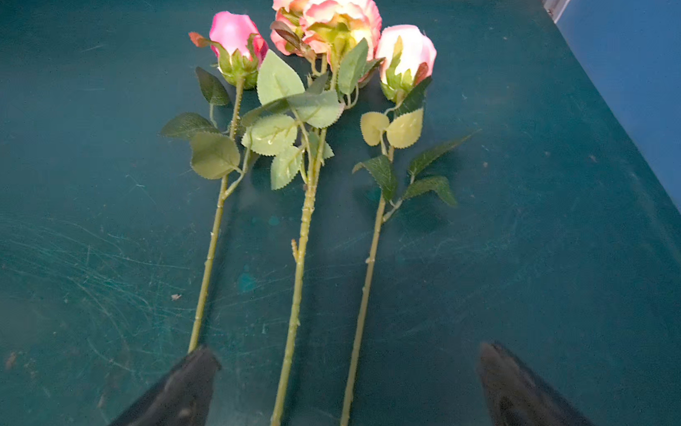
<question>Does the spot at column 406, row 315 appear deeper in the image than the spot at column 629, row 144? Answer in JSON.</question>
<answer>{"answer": false}</answer>
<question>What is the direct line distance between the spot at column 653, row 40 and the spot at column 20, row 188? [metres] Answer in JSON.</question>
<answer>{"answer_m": 0.589}</answer>
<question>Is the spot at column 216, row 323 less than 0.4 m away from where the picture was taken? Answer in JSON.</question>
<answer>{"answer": true}</answer>
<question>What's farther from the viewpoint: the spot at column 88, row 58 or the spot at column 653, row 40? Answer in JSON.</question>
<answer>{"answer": "spot at column 88, row 58"}</answer>
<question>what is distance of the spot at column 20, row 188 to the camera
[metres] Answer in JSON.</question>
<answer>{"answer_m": 0.231}</answer>
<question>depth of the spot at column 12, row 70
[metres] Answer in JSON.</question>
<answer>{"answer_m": 0.304}</answer>
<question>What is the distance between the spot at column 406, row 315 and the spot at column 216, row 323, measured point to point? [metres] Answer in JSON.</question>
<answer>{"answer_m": 0.125}</answer>
